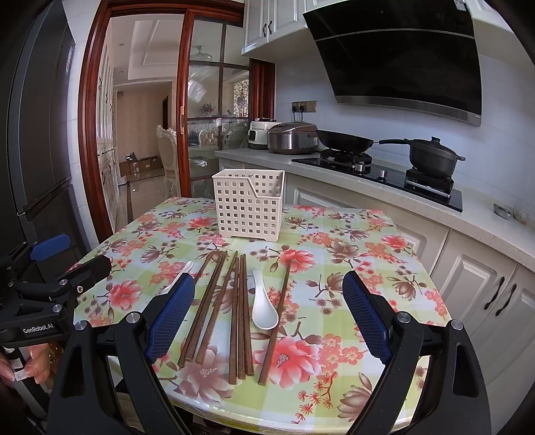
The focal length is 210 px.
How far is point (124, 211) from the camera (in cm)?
245.1
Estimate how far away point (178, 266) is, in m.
0.377
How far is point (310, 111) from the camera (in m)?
1.398
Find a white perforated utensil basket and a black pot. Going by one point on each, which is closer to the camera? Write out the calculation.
White perforated utensil basket: at (247, 195), depth: about 42.9 cm
Black pot: at (433, 159), depth: about 57.0 cm
Depths: 42.9 < 57.0
Closer: white perforated utensil basket
